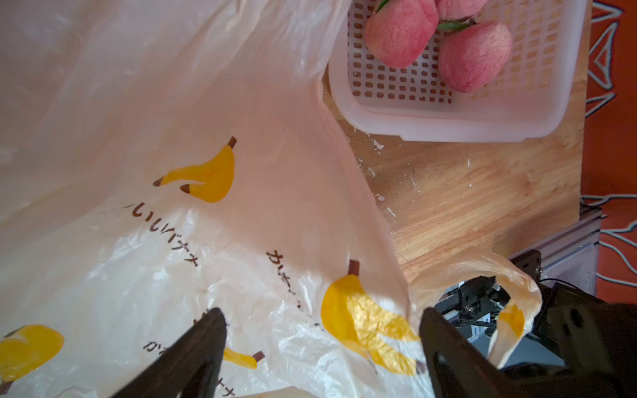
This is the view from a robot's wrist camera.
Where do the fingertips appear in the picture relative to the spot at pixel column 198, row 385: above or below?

The fingertips appear above the spot at pixel column 198, row 385 in the picture.

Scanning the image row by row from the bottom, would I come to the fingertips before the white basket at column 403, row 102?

Yes.

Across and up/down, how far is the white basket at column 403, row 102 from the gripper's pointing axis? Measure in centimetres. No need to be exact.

To line the gripper up with the white basket at column 403, row 102 in its own frame, it should move 10 centimeters to the right and 6 centimeters up.

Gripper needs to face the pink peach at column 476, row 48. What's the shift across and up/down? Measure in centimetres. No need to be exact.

Shift 16 centimeters to the right and 11 centimeters up.

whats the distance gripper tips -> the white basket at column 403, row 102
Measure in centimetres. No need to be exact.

Around 26 centimeters, I'd say.

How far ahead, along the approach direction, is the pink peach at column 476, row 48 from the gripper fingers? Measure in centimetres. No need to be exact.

Estimated 21 centimeters.

